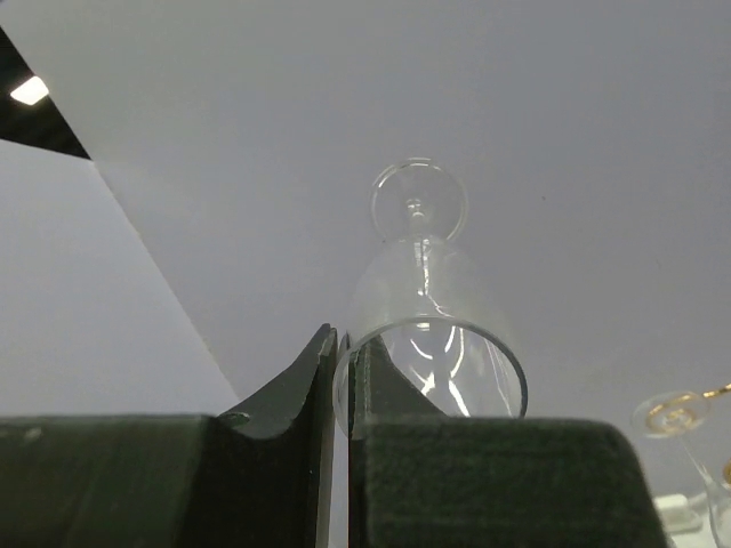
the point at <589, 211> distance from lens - 65.1 centimeters
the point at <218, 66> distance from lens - 68.3 centimeters
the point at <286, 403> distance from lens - 8.3 centimeters
